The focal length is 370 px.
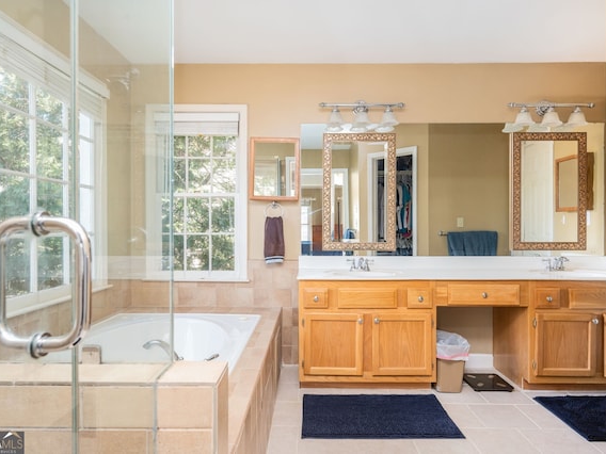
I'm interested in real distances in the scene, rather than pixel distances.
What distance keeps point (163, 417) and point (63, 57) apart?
920mm

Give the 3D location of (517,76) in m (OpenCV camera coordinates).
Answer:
(1.81, -1.27, 3.13)

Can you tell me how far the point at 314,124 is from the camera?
10.2 ft

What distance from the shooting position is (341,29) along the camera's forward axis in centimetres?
261

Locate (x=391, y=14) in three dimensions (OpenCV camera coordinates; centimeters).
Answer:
(58, -140, 242)

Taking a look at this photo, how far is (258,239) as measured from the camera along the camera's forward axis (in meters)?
3.14

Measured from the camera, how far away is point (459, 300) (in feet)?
8.71

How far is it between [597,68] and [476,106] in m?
1.05

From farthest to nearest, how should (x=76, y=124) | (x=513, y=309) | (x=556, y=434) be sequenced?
(x=513, y=309), (x=556, y=434), (x=76, y=124)

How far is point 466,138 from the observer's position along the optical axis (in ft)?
10.2

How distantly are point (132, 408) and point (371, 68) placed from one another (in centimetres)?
302

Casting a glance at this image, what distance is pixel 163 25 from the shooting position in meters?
1.10

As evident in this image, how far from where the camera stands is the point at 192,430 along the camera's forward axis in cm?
95

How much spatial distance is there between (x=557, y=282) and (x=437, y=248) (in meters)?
0.85

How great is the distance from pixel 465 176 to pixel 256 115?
1.83 meters

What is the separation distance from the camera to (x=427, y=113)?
3137 millimetres

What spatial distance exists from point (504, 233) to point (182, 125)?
285 centimetres

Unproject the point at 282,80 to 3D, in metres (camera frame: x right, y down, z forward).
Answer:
(-0.18, -1.24, 3.12)

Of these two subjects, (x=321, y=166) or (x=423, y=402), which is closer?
(x=423, y=402)

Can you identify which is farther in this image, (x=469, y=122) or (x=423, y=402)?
(x=469, y=122)

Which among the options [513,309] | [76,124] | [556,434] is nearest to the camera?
[76,124]

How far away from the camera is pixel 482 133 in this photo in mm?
3114

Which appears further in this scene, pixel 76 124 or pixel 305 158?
pixel 305 158
